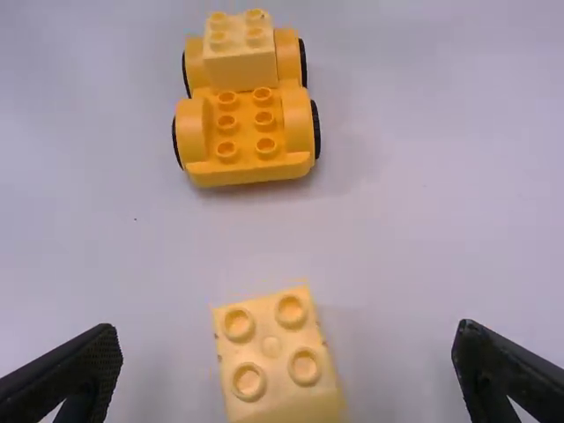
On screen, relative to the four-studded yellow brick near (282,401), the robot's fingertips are higher.
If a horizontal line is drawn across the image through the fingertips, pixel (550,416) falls below it.
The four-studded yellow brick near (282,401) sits 1.5 cm from the gripper's fingertips.
